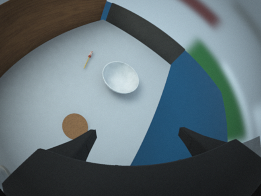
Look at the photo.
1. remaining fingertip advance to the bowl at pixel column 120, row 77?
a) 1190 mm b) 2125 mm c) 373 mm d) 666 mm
c
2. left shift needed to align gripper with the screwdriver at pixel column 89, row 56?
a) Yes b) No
a
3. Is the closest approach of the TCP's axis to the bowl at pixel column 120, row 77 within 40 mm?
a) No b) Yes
a
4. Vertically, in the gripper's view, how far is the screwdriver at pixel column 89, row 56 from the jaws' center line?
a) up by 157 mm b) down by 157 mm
a
